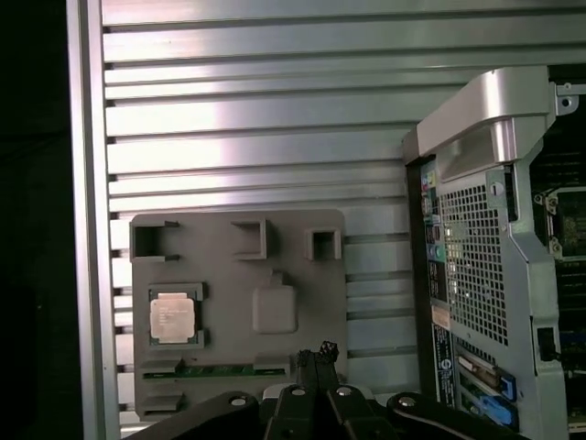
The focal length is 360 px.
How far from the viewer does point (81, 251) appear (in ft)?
1.233

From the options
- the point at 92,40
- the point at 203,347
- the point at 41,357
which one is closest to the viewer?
the point at 203,347

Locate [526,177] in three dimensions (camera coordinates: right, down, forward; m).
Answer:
(0.151, -0.031, 0.232)

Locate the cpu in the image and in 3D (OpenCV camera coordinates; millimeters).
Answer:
(173, 318), at (-116, 92, 356)

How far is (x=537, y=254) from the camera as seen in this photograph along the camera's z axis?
0.715 ft

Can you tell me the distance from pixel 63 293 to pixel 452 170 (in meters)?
1.299

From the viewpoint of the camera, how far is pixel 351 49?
38.8 cm

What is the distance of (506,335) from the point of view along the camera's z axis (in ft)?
0.799

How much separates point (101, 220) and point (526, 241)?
0.380 meters

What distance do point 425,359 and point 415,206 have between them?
0.155m

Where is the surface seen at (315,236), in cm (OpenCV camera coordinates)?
(2.3, 1.1, 35.7)

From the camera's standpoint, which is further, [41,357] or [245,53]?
[41,357]

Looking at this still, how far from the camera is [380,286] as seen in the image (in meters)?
0.383

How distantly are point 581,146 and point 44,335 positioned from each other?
1464 mm

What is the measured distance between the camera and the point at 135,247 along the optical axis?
1.099 ft

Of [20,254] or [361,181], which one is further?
[20,254]

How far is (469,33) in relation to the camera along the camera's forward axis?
388 mm

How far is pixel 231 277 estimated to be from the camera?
374 millimetres
